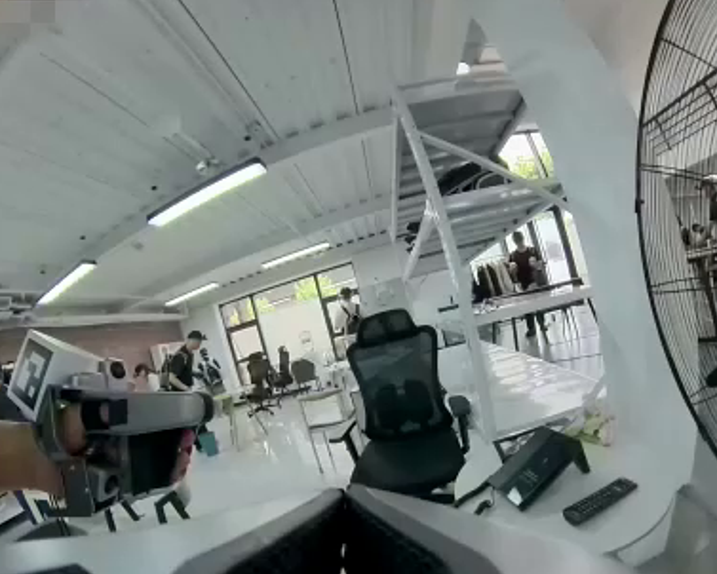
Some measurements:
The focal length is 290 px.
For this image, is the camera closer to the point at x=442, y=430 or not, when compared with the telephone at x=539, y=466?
No.
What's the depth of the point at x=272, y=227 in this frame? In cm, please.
435.0cm.
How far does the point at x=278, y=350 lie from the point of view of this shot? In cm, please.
427.1cm.
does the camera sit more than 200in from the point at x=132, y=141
No.
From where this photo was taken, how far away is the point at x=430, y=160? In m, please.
1.538m.
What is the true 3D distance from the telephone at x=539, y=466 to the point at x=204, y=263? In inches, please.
193.8in.
